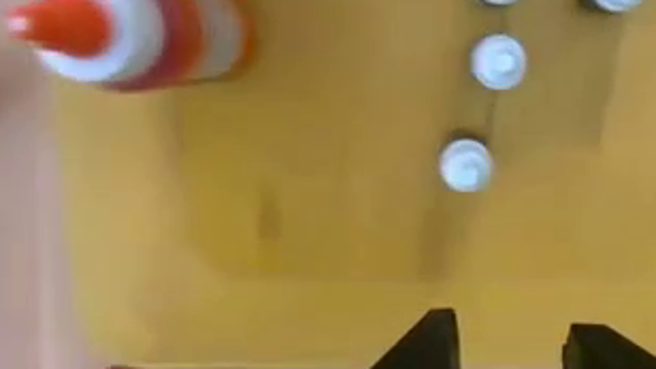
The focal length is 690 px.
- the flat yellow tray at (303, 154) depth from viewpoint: 11 in
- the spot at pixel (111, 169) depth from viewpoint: 12 in
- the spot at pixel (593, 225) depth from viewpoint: 10 in
